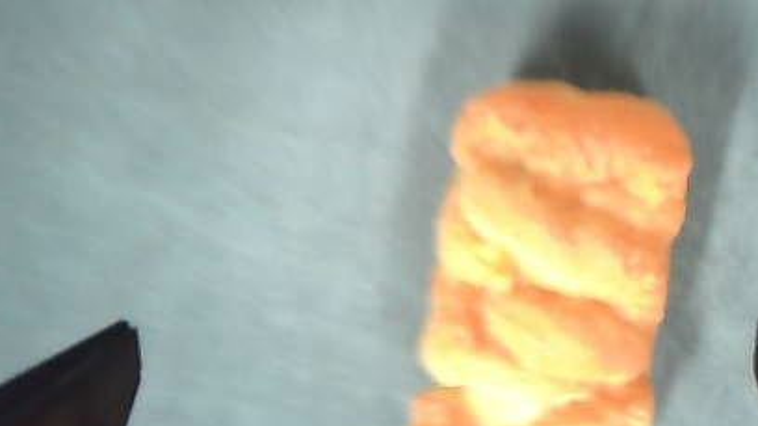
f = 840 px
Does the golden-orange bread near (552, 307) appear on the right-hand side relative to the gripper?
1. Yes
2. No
1
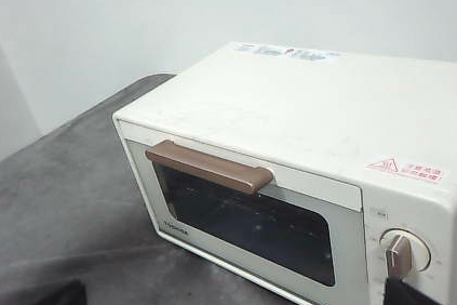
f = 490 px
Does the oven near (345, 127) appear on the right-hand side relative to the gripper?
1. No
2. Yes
2
